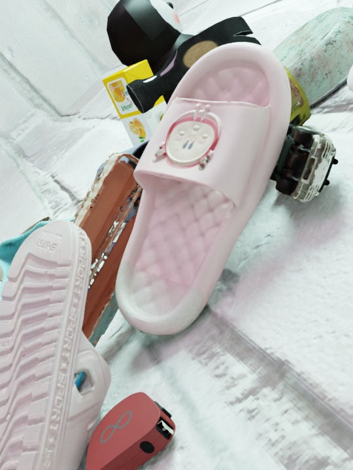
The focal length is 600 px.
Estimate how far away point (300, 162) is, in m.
0.417
